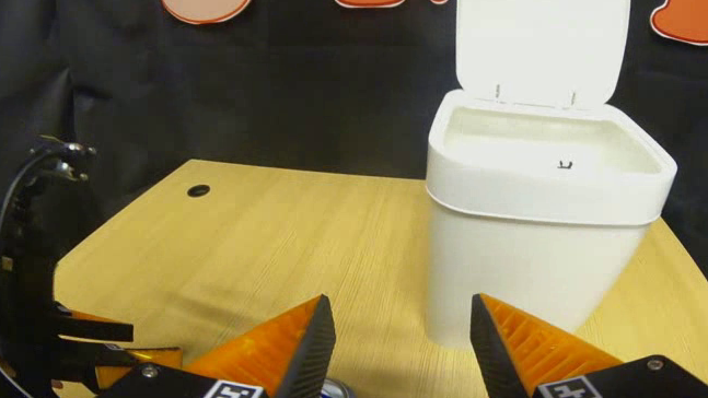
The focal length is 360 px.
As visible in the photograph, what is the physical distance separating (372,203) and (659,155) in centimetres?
51.1

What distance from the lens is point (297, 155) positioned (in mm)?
747

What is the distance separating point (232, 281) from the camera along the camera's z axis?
20.31 inches

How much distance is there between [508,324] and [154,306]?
1.645ft

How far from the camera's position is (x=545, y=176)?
19.3cm

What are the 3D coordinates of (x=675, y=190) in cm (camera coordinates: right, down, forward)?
(67.8, 1.3, 51.4)

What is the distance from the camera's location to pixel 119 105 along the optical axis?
65.0 centimetres

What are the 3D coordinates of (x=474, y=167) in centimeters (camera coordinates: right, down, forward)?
(7.6, -2.1, 21.1)

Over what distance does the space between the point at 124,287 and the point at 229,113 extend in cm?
45.5

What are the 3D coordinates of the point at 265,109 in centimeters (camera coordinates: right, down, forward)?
(-18.2, -19.8, 67.0)

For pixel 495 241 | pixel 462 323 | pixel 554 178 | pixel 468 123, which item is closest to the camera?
pixel 554 178

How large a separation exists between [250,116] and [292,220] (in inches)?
10.44

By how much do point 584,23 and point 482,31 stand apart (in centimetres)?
11.8

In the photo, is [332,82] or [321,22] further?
[332,82]

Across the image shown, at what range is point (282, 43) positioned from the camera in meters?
0.541

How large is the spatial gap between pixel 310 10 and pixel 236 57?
0.627ft

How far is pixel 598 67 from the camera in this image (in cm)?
28.7

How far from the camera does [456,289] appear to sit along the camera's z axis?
0.305 meters

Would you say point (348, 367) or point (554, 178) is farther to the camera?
point (348, 367)

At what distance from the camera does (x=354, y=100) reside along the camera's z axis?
1.952 feet

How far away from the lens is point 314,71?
570mm

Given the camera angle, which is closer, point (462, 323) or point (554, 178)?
point (554, 178)

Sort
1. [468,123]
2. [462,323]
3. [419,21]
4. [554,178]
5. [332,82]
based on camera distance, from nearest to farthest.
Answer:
[554,178] → [462,323] → [468,123] → [419,21] → [332,82]
